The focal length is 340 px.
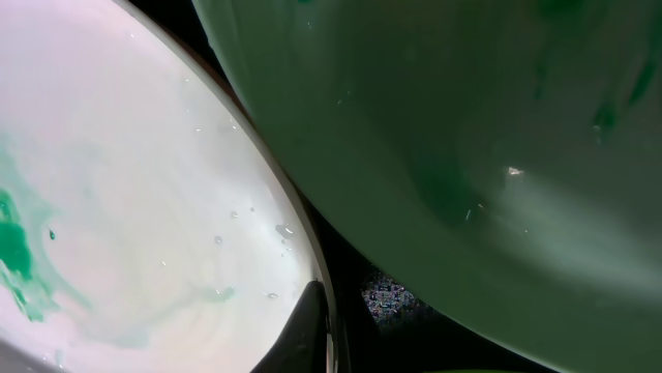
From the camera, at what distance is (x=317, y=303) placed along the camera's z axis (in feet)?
0.254

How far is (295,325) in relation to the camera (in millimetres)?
69
